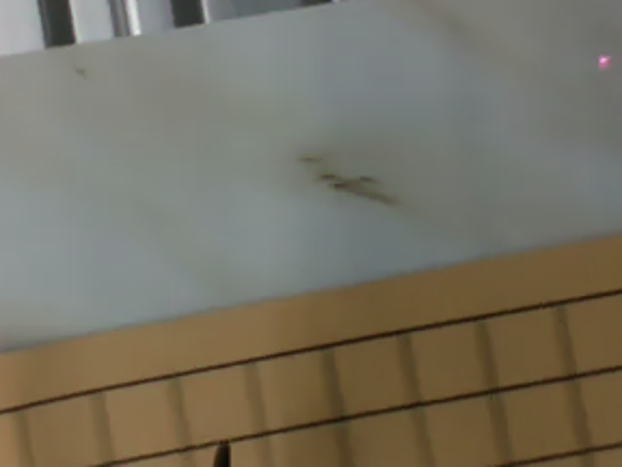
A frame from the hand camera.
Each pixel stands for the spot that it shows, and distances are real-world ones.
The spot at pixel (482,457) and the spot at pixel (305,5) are fifteen centimetres apart.
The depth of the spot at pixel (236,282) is thirty centimetres.
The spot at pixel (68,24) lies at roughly thirty centimetres from the camera.
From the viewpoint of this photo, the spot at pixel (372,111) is thirty centimetres away.
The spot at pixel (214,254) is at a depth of thirty centimetres.
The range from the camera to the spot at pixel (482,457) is thirty centimetres.
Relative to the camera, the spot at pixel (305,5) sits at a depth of thirty centimetres.
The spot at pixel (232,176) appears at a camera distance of thirty centimetres.
